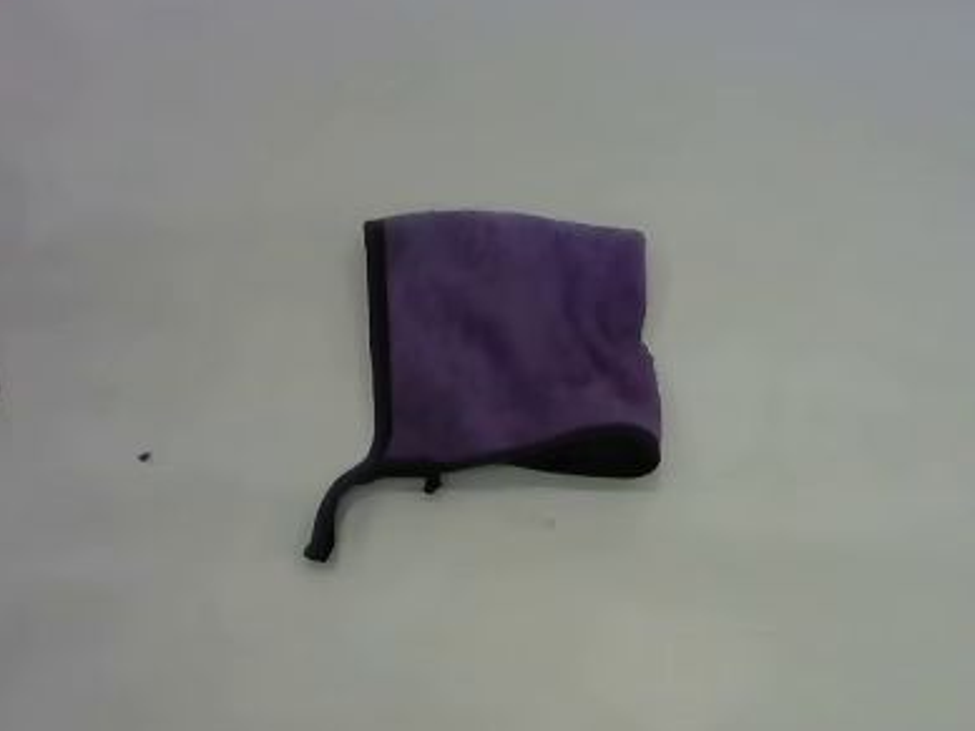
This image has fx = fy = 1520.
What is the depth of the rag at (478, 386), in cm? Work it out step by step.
Physical span ~ 10.7 cm
Opposite edges: (373, 386), (657, 386)
Span in pixels = 657 - 373 = 284 px
Depth = focal length * physical span / span in pixels = 1520 * 10.7 / 284 = 57.3 cm
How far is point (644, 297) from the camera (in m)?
0.598
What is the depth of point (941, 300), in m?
0.614
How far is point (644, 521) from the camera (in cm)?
55.7
